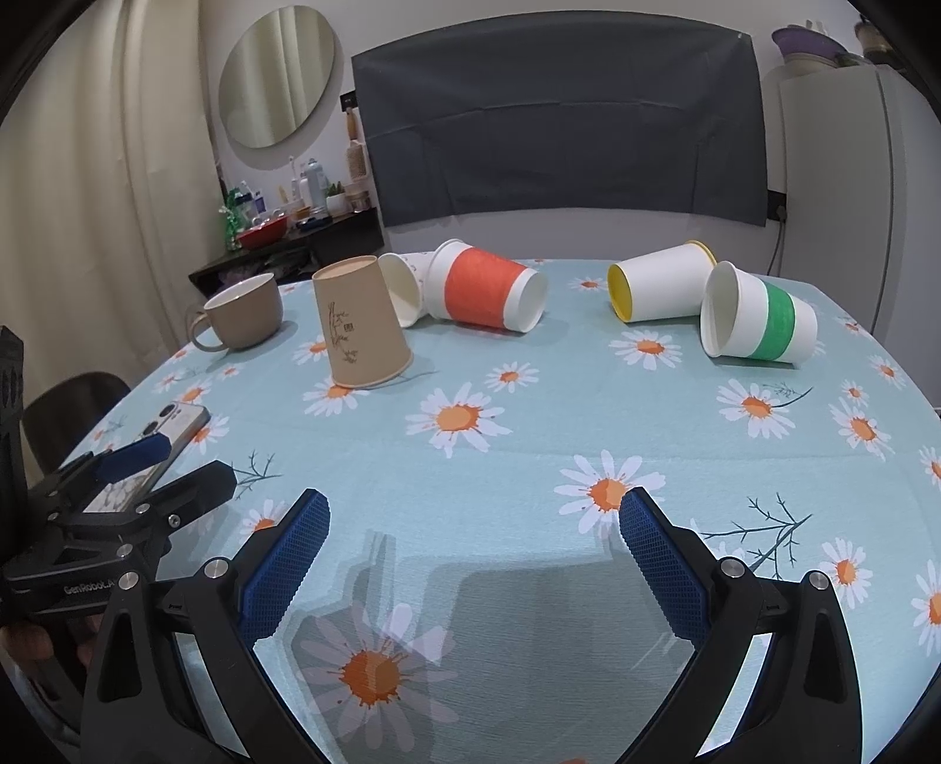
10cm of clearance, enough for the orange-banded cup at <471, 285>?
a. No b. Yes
b
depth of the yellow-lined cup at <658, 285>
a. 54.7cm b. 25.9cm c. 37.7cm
b
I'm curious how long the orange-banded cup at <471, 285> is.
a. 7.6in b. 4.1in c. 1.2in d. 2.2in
b
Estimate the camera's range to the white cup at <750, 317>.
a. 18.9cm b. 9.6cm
a
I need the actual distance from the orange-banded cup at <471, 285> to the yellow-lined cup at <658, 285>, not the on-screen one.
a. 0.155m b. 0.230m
a
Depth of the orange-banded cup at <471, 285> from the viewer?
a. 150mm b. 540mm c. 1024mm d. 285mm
d
